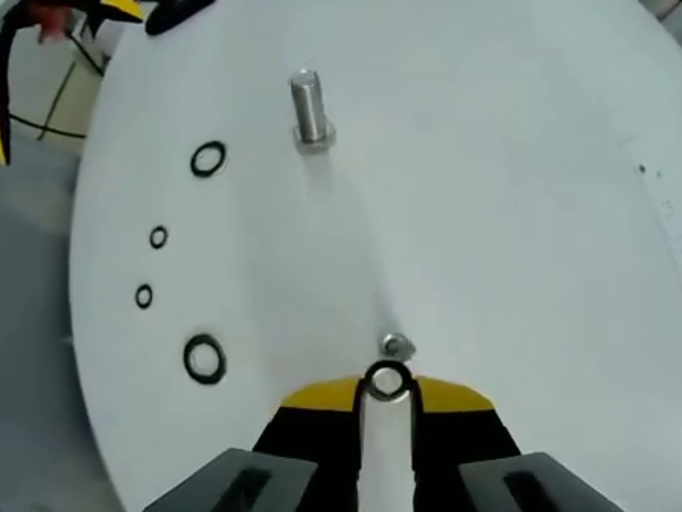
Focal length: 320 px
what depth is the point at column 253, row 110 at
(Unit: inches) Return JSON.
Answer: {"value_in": 10.0}
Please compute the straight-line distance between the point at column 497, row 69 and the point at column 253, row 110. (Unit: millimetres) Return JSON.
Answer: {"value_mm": 242}
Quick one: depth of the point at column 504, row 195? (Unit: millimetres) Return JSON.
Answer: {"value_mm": 221}
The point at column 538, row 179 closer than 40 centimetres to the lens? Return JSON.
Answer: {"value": true}
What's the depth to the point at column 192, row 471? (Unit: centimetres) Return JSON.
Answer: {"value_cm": 17.8}
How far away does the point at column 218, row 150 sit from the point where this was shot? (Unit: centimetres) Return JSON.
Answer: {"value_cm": 24.5}
